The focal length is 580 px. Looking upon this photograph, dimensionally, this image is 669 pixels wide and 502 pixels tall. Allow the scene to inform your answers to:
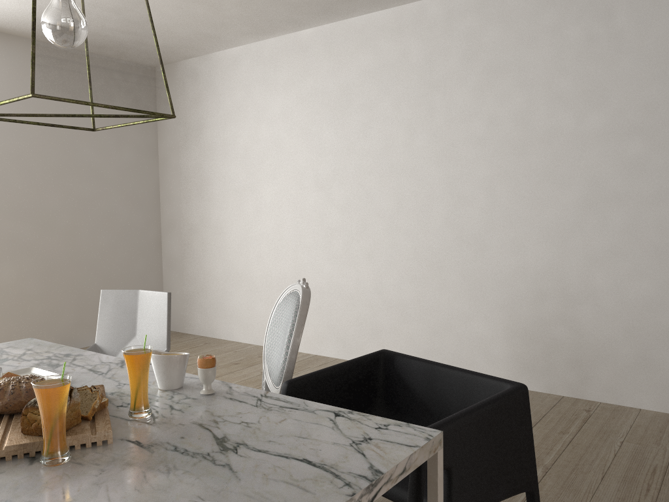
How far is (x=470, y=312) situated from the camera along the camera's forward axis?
3574 millimetres

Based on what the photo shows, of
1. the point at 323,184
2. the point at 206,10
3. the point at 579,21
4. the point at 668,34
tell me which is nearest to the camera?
the point at 668,34

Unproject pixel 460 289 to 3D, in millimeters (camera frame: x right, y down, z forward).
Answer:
(786, 242, 3602)

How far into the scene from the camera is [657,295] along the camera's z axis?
2970 mm

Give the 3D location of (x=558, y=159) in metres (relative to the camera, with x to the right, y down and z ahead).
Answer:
(1.24, -0.51, 3.21)

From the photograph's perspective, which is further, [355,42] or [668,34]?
[355,42]

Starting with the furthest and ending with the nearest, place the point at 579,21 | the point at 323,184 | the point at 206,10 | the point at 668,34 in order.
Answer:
the point at 323,184 → the point at 206,10 → the point at 579,21 → the point at 668,34

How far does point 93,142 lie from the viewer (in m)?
4.72

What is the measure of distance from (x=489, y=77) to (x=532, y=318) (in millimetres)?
1432

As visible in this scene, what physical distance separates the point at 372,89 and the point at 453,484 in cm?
299

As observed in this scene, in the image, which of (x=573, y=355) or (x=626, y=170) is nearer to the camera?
(x=626, y=170)

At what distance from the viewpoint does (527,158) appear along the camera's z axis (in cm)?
331

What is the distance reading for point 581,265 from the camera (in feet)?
10.4

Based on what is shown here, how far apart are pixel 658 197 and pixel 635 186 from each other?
0.40 ft

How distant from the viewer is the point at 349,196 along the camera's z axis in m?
4.04

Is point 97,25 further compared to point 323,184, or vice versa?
point 323,184

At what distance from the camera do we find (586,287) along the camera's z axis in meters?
3.17

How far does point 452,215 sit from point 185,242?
8.33 ft

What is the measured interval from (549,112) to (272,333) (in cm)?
211

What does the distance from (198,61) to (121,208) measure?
1406mm

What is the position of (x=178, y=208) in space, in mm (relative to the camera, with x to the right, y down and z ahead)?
(-1377, -372, 5121)

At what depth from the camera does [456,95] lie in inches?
139

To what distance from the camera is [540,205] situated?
3.28 metres
